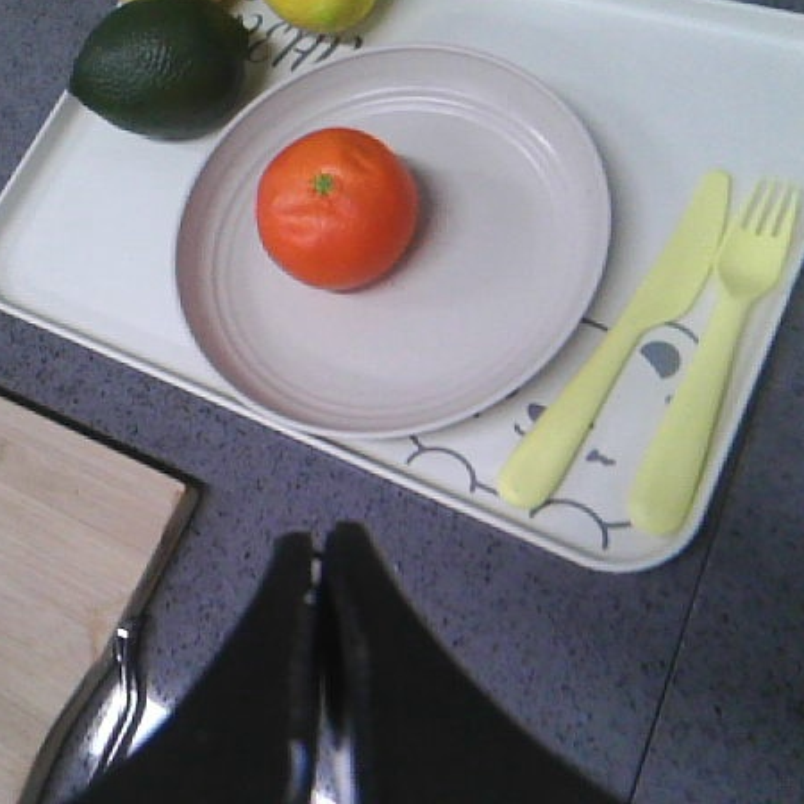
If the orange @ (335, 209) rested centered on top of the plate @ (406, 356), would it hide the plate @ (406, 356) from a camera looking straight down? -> No.
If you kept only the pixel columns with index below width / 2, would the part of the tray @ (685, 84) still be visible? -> No.
